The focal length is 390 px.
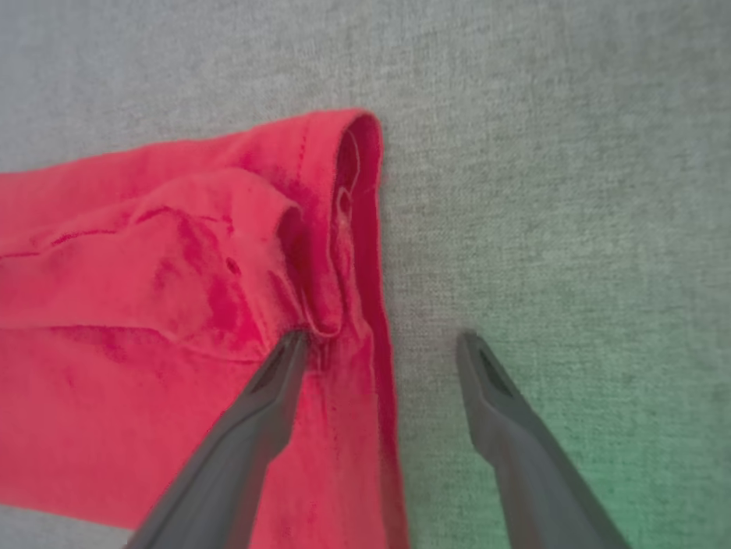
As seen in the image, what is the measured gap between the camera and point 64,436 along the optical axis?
0.15 meters

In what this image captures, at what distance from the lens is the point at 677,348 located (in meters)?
0.09

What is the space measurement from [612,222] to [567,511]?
67mm

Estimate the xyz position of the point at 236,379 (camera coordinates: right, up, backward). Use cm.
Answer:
(-3.9, -3.2, -11.7)

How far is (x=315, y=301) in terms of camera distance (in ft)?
0.34

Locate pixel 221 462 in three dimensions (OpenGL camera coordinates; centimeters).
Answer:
(-2.5, -3.2, -6.6)

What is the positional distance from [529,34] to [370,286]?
0.267 feet

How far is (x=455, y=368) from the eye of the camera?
104mm

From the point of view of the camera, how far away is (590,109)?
9.5 centimetres

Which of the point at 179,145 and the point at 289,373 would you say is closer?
the point at 289,373

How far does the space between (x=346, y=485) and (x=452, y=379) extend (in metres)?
0.04

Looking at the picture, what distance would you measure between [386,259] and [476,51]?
0.07 meters

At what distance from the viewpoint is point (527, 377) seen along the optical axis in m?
0.10

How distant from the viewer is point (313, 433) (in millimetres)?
109

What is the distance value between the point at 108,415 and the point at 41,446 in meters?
0.04

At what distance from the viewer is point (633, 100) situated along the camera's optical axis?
0.09m

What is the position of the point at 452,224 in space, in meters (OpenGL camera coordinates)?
(0.024, 0.014, -0.108)

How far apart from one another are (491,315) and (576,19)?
0.265ft

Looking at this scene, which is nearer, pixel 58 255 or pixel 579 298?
pixel 579 298

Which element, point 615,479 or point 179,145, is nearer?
point 615,479

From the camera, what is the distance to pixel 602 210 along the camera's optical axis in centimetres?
9.3
